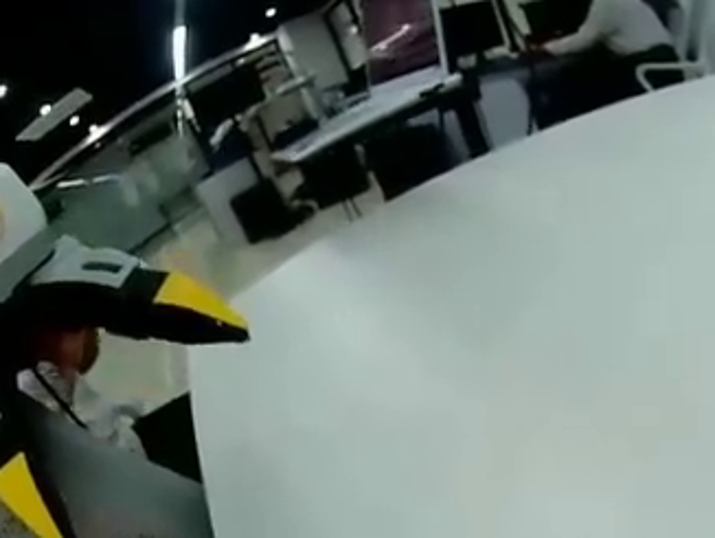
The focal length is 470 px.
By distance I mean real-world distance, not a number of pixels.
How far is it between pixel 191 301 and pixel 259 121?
4261 millimetres

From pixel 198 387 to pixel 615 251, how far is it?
0.344m

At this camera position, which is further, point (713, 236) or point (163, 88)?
point (163, 88)

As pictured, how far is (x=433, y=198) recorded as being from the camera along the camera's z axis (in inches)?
20.66

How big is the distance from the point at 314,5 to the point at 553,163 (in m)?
5.473

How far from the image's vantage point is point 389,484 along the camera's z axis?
0.643ft

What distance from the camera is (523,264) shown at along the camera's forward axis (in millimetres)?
316

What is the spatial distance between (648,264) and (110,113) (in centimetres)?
599.8

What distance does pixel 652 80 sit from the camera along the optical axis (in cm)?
157.1

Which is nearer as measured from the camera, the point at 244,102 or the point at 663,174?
the point at 663,174

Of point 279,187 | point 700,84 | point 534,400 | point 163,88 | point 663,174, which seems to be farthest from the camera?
point 163,88

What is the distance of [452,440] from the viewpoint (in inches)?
7.99

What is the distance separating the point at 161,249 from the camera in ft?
16.918

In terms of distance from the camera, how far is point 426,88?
602mm

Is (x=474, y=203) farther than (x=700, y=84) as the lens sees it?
No

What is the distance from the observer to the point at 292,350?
35.1 cm

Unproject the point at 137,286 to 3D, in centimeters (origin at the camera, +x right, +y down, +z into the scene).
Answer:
(-10.6, 0.3, 20.4)

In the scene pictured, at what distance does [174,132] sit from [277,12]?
5.916 ft

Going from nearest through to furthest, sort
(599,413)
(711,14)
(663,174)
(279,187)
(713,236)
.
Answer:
1. (599,413)
2. (713,236)
3. (663,174)
4. (711,14)
5. (279,187)

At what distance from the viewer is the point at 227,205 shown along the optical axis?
12.281ft

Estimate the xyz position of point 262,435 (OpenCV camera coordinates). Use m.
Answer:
(-0.063, 0.100, 0.273)

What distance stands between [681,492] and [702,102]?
2.340 ft

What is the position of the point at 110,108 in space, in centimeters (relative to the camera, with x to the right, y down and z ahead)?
(-302.4, -203.4, 481.2)
